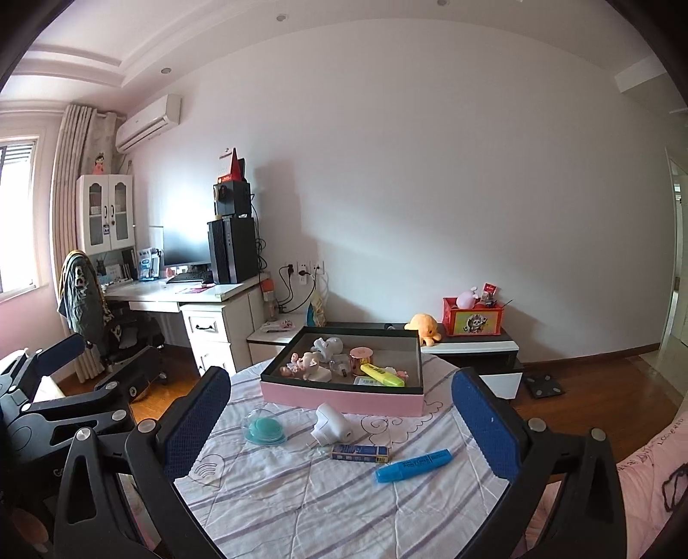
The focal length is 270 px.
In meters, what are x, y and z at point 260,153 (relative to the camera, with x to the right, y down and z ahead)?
(-0.511, -0.920, 1.504)

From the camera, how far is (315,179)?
148.4 cm

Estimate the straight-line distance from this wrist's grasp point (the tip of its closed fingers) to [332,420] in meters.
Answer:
0.25

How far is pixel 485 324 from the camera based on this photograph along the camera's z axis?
1288mm

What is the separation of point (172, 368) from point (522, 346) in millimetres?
2659

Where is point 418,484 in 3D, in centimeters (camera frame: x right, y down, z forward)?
(9.7, 23.3, 25.4)

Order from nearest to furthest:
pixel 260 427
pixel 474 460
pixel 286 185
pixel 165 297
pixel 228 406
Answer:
pixel 474 460 → pixel 260 427 → pixel 228 406 → pixel 165 297 → pixel 286 185

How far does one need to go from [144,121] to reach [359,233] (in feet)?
6.87

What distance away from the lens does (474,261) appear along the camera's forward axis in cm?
141.8

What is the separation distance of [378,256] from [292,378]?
1194 mm

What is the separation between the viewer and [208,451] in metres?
0.31

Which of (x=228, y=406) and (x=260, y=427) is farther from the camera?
(x=228, y=406)

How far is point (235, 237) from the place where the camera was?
53.04 inches

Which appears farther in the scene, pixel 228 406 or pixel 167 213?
pixel 167 213

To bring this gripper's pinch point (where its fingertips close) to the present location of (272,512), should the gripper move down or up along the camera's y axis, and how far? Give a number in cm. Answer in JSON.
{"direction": "down", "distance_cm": 21.4}

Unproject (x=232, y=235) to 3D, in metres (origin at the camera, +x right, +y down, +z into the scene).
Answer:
(-0.573, -0.316, 1.322)

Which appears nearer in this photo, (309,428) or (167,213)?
(309,428)

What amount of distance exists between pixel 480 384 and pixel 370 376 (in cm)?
38.2

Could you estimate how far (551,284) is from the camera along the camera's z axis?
1.33 metres

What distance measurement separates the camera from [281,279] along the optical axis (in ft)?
5.45

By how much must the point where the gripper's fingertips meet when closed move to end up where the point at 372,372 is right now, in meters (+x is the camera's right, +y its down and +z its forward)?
(0.057, 0.100, 0.322)

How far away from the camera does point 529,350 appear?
1.46m

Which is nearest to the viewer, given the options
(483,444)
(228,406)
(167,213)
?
(483,444)

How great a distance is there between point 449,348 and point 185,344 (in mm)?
2128

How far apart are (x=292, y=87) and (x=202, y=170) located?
0.88 m

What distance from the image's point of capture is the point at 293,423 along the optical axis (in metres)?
0.39

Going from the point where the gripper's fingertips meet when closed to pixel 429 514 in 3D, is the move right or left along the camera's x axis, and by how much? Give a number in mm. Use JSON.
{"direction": "right", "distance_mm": 99}
